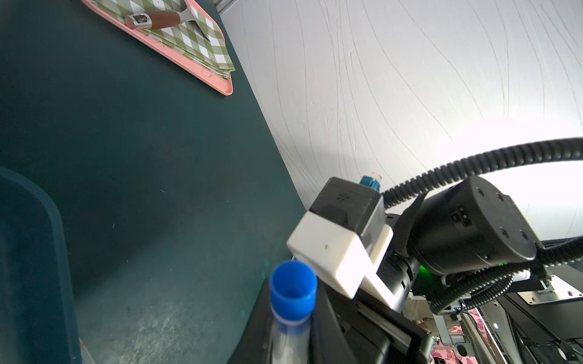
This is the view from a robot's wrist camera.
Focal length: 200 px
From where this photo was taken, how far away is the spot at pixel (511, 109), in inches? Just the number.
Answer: 19.6
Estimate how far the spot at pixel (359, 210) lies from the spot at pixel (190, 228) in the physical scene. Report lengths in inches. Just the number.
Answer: 11.4
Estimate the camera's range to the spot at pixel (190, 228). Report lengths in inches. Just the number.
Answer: 12.4
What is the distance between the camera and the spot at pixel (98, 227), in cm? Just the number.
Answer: 22.1
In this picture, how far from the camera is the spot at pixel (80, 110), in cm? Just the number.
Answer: 23.9
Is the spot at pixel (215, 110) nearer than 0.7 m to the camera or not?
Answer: yes
